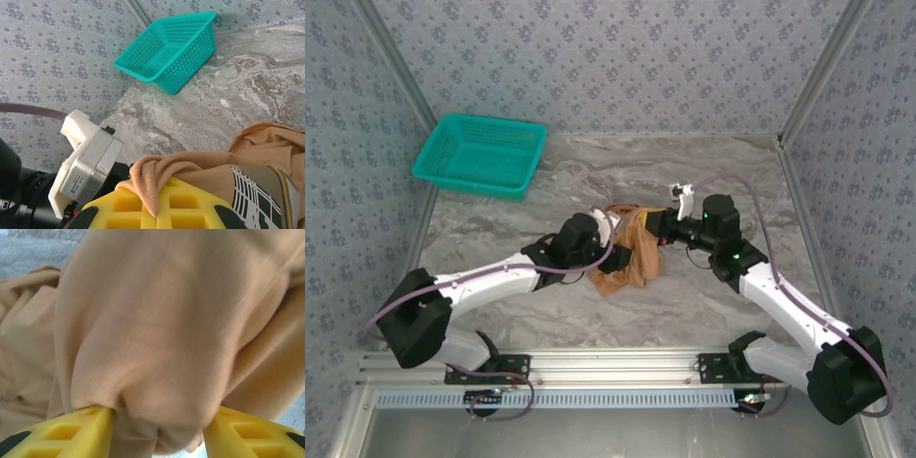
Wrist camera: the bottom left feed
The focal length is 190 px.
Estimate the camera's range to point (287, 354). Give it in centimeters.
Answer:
8.3
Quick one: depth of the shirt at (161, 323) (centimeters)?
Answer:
6.7
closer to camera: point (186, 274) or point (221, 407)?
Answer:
point (186, 274)
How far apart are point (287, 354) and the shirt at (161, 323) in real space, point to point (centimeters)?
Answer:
6.0
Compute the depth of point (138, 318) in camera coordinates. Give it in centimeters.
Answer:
6.6
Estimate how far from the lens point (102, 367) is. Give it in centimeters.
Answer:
7.1
